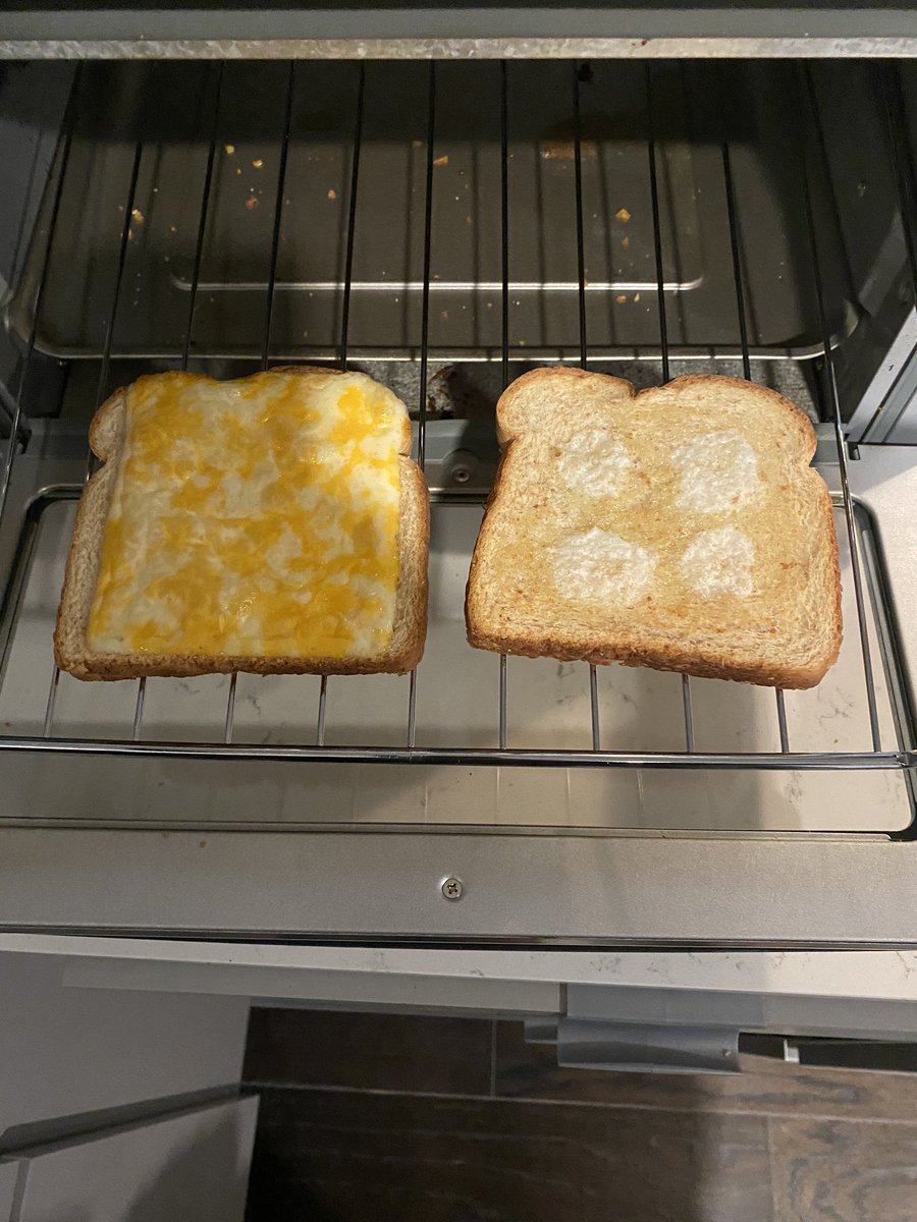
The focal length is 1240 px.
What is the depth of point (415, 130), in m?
0.448
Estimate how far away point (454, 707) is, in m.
0.420
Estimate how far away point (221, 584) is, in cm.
38.6
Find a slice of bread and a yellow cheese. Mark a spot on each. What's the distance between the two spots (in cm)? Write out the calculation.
Slice of bread: at (656, 530), depth ≈ 39.4 cm
Yellow cheese: at (253, 518), depth ≈ 39.2 cm
Difference across the image ≈ 12.8 cm
Depth difference = 39.4 - 39.2 = 0.2 cm
Straight-line distance = √(difference across the image² + depth difference²) = √(12.8² + 0.2²) = 12.8 cm
